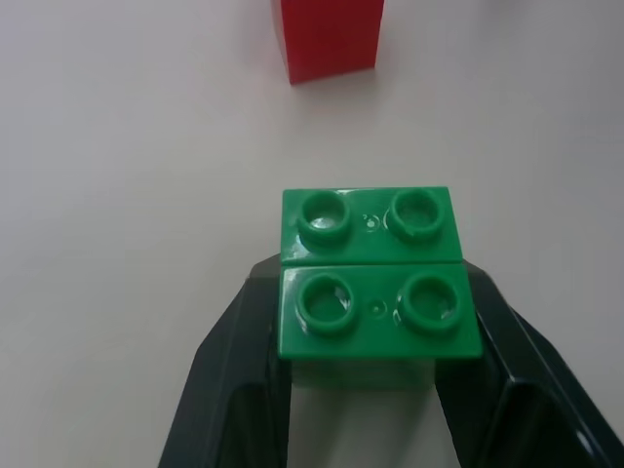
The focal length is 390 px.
Depth reading at the surface at (x=284, y=72), in millimetres?
Answer: 137 millimetres
Depth of the surface at (x=325, y=448) from the viewer, in millimetres?
Answer: 85 millimetres
What is the depth value of the surface at (x=249, y=328), in millimetres?
Answer: 66 millimetres
